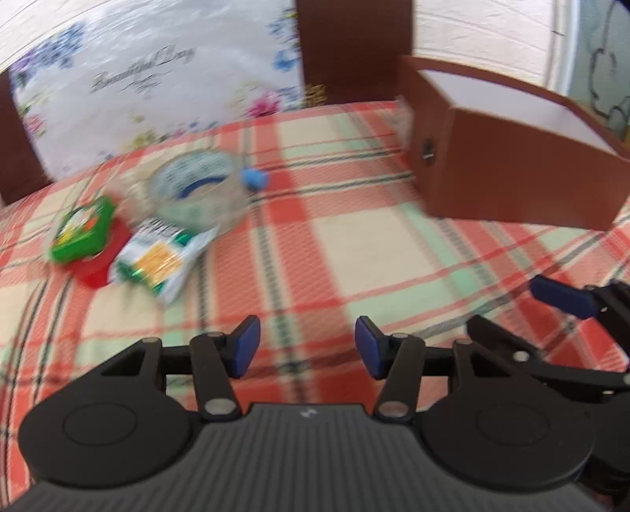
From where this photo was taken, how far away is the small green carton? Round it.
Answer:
Roughly 20 cm from the viewpoint.
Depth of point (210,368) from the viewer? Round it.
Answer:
The depth is 8 cm.
